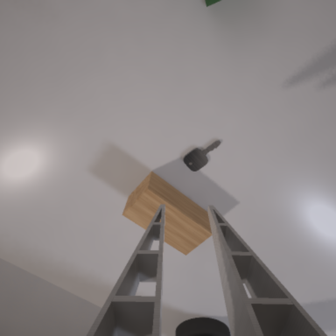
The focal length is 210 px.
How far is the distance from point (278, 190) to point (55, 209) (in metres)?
0.249

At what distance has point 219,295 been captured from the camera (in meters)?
0.310

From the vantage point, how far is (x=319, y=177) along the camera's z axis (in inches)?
8.54

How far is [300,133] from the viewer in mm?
197

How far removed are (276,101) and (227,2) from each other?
86mm

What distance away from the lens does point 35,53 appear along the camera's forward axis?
175 millimetres

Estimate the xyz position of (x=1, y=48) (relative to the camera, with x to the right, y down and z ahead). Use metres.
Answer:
(-0.136, -0.097, 0.175)

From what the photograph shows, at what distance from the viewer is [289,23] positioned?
6.28 inches

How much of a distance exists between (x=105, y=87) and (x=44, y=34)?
5.8cm

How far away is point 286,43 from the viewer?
6.51 inches

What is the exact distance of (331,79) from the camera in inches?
6.92

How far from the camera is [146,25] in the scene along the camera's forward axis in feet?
0.537

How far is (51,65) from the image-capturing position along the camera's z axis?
0.587ft

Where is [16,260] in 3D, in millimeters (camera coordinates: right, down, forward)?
(-207, 126, 292)

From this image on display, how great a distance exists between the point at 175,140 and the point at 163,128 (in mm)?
16

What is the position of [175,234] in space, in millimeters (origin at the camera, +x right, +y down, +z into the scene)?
(8, 67, 215)
